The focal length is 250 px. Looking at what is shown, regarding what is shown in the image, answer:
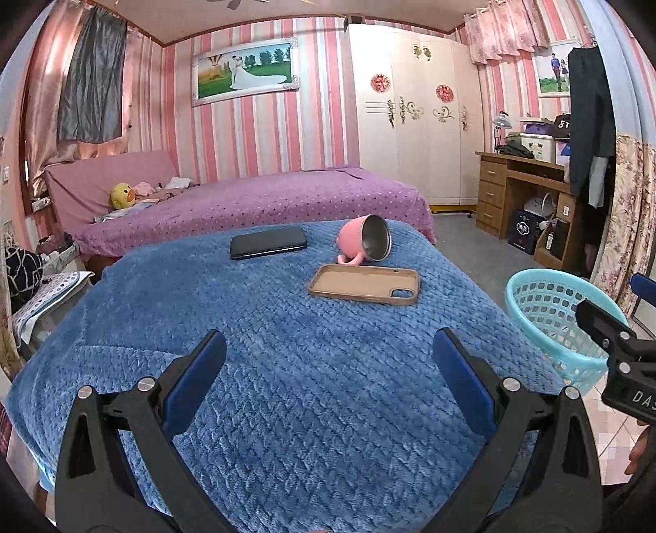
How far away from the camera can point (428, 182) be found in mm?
2492

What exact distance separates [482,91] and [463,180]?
1.209 m

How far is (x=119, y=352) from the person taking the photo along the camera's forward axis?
21.1 cm

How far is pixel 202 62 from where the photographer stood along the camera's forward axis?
83.13 inches

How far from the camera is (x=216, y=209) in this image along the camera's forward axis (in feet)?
3.627

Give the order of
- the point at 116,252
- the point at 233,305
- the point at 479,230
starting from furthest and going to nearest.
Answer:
the point at 479,230 > the point at 116,252 > the point at 233,305

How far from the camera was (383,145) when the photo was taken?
2.297 m

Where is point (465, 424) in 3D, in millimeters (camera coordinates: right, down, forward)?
(108, 128, 146)

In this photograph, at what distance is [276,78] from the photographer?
7.766ft

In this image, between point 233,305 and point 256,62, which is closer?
point 233,305

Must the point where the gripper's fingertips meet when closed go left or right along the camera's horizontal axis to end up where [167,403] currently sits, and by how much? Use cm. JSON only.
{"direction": "left", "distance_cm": 4.9}

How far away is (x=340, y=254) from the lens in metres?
0.424

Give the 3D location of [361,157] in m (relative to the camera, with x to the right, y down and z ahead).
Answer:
(0.325, -1.011, 2.325)

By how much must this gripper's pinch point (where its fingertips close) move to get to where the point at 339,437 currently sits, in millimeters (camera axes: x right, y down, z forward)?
(9, 96, 24)

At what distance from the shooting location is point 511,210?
67.69 inches

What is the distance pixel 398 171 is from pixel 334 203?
1.637 metres

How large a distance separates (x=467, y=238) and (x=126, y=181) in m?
3.025

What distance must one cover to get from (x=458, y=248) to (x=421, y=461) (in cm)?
185.3

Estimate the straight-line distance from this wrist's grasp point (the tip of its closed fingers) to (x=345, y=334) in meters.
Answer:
0.140

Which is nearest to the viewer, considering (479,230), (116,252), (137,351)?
(137,351)

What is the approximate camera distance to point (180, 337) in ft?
0.854

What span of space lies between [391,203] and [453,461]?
3.608 feet

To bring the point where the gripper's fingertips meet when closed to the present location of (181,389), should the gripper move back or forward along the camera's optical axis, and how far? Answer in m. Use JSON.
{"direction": "back", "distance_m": 0.065}

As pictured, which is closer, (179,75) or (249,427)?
(249,427)

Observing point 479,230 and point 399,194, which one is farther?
point 479,230

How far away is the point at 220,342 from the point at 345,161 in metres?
3.080

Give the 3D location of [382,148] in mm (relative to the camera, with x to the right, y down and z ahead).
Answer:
(546, -1118, 2311)
